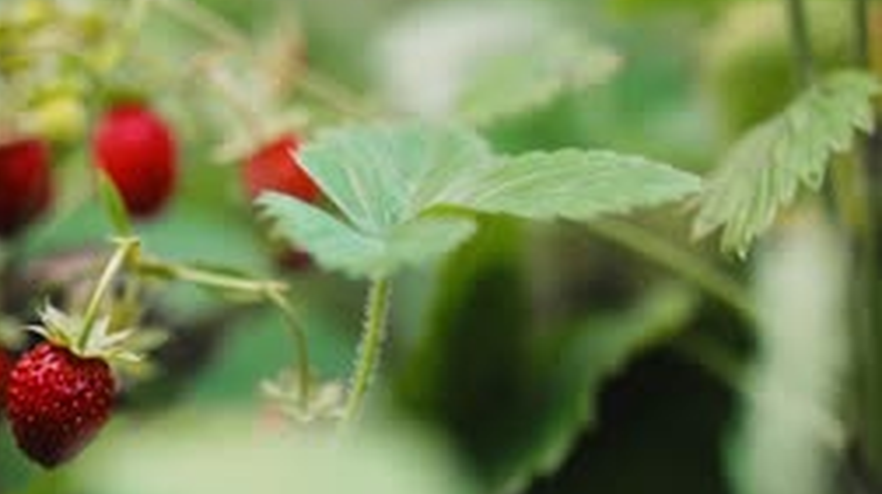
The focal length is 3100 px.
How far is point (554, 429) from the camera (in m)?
0.549
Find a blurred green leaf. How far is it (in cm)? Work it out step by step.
Pixel: (446, 180)
Opposite edges: (264, 208), (698, 180)
Apparent span = √((698 - 264)² + (208 - 180)²) = 435 px
Actual span ≈ 5.3 cm
Depth = focal length × actual span / apparent span = 3100 × 5.3 / 435 = 37.8 cm
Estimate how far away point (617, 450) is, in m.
0.571
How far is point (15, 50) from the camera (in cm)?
52.2
